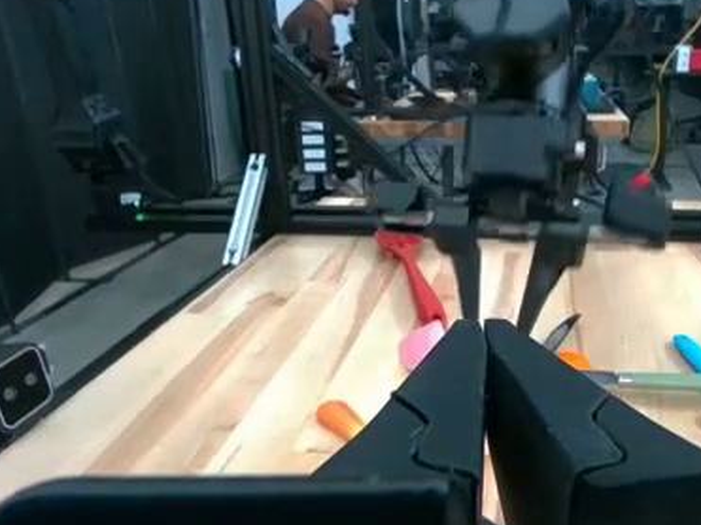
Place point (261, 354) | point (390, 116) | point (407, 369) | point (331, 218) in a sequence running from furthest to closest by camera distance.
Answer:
point (390, 116) > point (331, 218) > point (261, 354) > point (407, 369)

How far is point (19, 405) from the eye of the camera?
17.27 inches

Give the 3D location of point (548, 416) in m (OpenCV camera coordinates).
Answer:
(0.023, 0.018, 0.070)

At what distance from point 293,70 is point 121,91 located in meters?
2.968

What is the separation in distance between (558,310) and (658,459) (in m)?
0.513

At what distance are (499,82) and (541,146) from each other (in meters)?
0.052

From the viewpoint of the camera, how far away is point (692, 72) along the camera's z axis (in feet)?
10.703

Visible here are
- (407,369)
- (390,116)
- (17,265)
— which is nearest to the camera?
(407,369)

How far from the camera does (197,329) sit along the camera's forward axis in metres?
0.578

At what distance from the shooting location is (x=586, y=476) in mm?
58

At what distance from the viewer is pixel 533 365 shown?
0.083 m

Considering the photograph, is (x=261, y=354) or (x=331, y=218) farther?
(x=331, y=218)

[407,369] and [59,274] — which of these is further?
[59,274]

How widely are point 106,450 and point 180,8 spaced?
3707 millimetres

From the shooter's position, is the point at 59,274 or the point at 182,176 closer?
the point at 59,274

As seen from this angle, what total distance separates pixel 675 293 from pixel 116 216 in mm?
729

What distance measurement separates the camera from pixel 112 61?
3.319 m

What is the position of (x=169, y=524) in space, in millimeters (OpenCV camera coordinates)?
(-10, 14, 36)

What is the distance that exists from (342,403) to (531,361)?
1.181ft

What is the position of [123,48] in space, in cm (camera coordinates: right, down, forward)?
(-119.5, -114.7, 342.6)

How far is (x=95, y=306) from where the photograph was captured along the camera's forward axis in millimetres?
2687

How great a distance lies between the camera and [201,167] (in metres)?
3.897

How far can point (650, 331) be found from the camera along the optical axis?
49.3 centimetres
